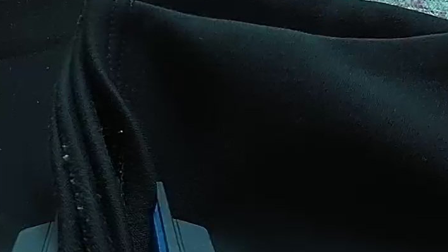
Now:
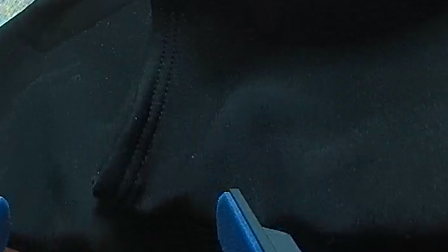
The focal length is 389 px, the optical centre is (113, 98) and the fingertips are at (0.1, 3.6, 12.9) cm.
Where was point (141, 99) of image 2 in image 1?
[43, 203]
